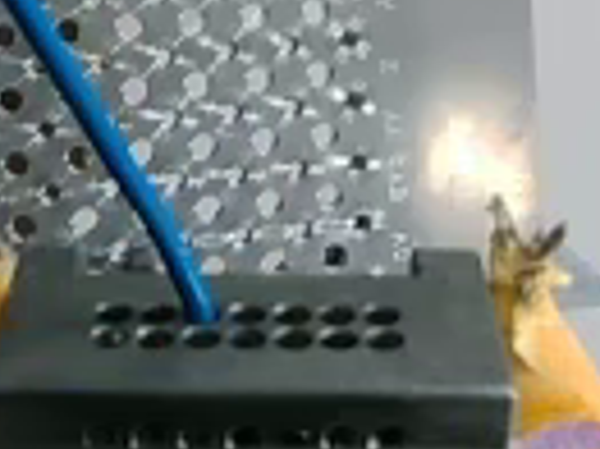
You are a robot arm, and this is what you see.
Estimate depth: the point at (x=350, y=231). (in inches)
18.6 in
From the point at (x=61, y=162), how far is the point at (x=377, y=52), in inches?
4.4 in
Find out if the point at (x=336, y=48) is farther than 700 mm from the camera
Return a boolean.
False
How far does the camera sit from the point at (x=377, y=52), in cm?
46.9 cm
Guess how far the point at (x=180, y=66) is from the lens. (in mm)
459 mm
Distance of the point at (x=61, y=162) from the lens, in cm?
45.4 cm
